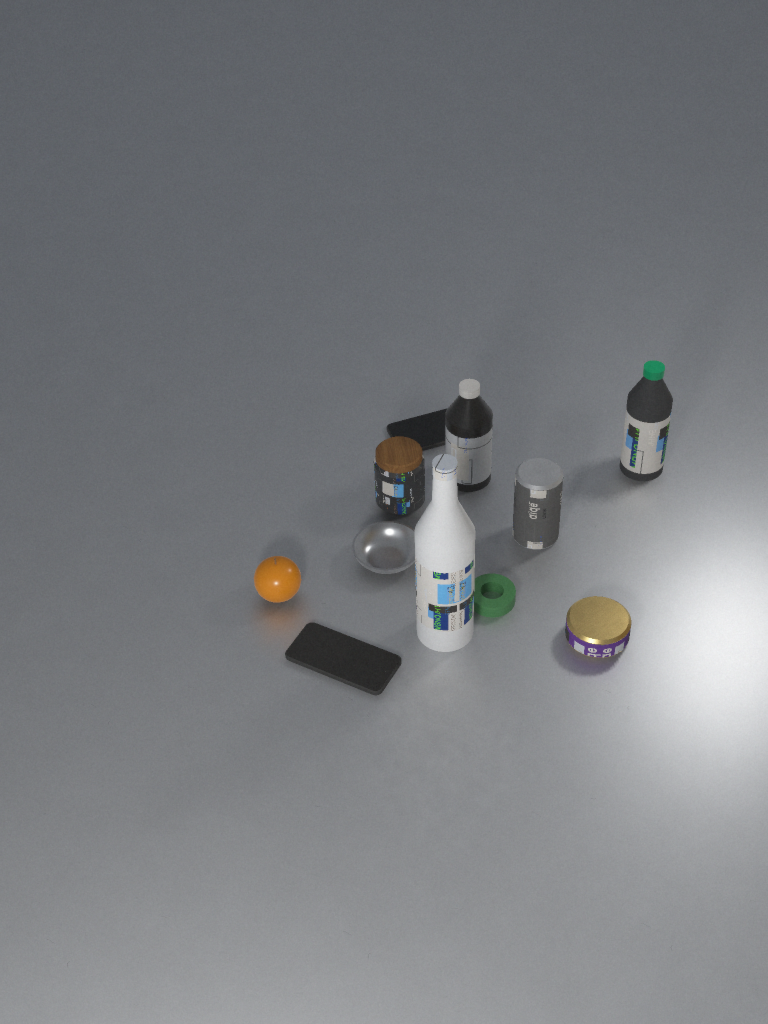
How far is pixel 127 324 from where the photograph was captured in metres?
2.350

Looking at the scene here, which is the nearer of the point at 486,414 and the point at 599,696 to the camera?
the point at 599,696

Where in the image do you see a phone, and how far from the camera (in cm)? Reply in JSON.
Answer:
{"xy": [343, 658], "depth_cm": 177.2}

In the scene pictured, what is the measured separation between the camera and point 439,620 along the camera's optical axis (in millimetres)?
1744

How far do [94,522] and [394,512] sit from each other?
442mm

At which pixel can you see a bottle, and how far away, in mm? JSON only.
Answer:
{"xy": [646, 425], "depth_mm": 1942}

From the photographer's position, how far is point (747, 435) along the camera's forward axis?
6.835 feet

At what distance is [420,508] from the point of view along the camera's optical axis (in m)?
1.988

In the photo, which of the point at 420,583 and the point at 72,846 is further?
the point at 420,583

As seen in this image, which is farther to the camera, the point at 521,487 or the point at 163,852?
the point at 521,487

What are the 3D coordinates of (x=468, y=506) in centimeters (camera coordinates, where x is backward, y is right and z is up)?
(-198.7, 12.4, 0.8)

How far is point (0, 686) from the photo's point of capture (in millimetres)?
1767

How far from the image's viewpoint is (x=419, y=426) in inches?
83.12

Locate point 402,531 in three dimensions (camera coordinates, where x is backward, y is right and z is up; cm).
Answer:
(-192.7, 2.6, -2.8)

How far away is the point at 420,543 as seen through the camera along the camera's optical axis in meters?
1.670

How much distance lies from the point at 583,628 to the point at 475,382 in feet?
1.291

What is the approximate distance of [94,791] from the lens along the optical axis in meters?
1.642

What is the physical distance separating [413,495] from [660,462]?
374 millimetres

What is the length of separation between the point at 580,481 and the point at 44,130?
60.45 inches
